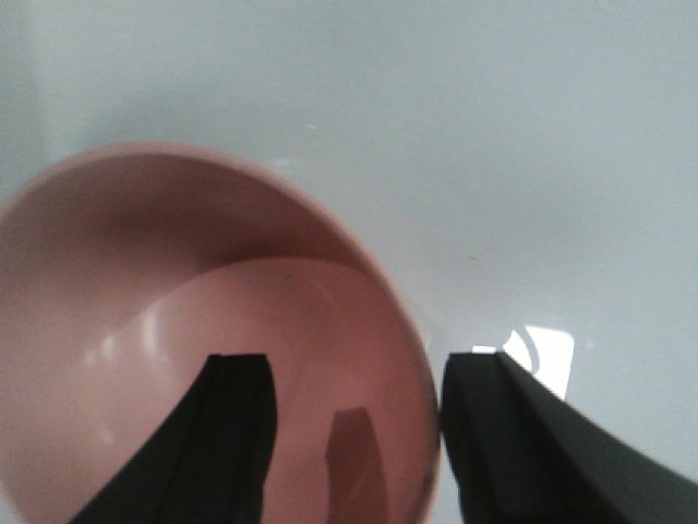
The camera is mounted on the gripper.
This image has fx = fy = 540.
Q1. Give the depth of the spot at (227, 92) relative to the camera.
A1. 18.9 centimetres.

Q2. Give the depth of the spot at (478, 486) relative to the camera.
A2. 8.4 centimetres.

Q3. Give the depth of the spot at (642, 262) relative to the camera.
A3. 17.7 centimetres.

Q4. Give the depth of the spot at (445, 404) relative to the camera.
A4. 11.0 centimetres.

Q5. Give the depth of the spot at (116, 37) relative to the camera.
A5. 19.3 centimetres.

